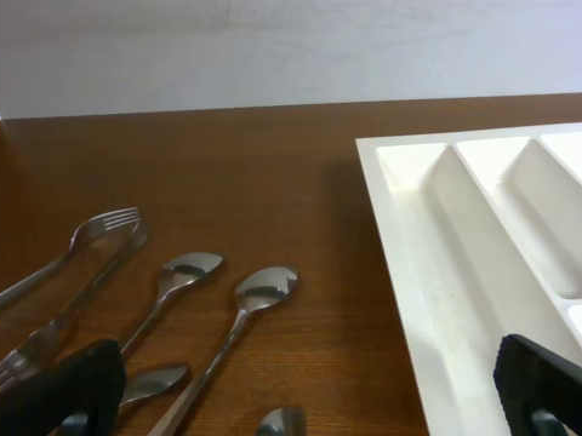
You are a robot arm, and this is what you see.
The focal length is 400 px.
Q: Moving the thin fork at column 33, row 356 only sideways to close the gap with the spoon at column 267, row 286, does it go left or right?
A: Right.
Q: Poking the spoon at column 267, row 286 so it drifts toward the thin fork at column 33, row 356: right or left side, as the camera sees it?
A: Right.
